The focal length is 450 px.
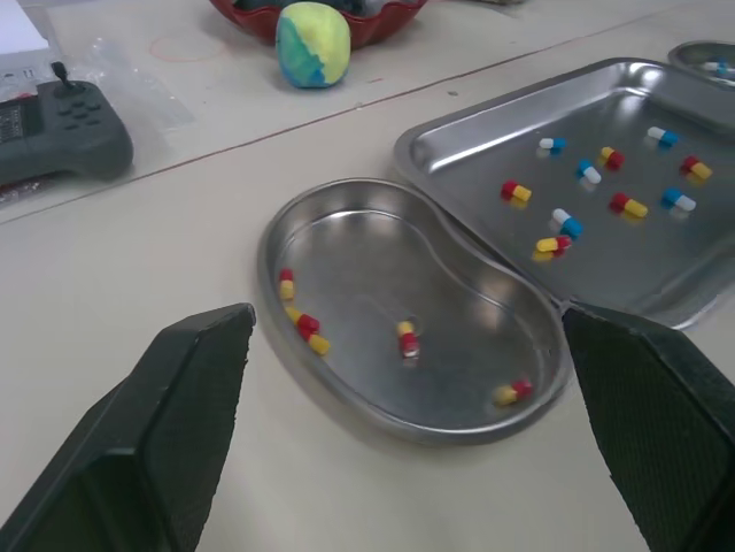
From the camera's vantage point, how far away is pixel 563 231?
0.285 meters

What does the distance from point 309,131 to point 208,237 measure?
135 millimetres

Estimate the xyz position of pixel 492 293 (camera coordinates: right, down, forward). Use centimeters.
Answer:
(6.4, 0.8, 23.9)

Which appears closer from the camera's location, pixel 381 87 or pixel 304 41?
pixel 304 41

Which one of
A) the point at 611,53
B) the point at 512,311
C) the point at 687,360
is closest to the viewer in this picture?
the point at 687,360

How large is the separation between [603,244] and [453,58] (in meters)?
0.279

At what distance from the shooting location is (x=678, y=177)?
0.328m

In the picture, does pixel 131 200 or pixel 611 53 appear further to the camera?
pixel 611 53

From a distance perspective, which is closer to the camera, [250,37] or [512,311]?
[512,311]

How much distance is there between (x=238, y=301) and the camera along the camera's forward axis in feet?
0.783

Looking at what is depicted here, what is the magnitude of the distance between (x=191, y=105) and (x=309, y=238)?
0.675 feet

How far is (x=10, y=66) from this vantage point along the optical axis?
328 millimetres

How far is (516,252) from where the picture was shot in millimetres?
239

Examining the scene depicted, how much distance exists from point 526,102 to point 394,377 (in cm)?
26.7

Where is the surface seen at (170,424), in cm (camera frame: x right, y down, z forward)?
(-2.8, 2.0, 6.2)

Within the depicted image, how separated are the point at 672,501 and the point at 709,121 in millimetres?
429

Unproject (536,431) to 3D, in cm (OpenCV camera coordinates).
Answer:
(7.1, 6.5, 19.2)

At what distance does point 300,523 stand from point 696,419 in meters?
0.143

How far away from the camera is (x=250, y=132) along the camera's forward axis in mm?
356

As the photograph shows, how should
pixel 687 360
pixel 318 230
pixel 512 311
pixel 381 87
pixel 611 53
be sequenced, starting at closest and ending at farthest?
pixel 687 360
pixel 512 311
pixel 318 230
pixel 381 87
pixel 611 53

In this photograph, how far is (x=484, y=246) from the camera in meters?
0.246

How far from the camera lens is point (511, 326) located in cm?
23.0

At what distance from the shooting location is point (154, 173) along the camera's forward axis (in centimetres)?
32.0
